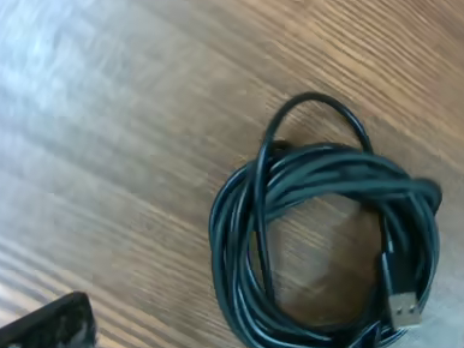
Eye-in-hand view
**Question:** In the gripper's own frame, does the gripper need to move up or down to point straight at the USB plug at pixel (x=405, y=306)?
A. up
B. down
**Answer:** B

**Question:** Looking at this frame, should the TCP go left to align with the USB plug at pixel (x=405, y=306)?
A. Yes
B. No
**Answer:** B

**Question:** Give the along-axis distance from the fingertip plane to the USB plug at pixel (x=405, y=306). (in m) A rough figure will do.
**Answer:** 0.04 metres.

